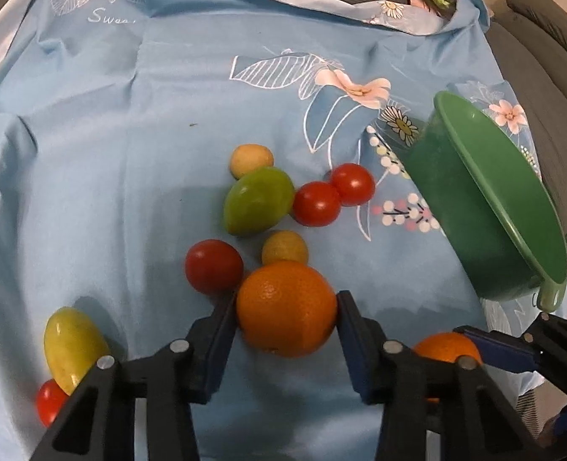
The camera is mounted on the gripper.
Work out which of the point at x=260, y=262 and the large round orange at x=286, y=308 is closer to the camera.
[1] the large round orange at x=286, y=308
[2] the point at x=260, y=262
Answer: 1
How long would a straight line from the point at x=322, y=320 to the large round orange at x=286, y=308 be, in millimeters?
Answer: 16 millimeters.
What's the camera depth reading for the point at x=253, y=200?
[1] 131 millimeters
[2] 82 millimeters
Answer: 1
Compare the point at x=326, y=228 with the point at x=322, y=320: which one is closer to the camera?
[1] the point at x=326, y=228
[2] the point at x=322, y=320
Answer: 2
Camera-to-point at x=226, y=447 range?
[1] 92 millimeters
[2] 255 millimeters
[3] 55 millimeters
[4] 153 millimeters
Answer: 1
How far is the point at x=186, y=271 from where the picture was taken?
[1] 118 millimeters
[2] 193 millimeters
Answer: 1
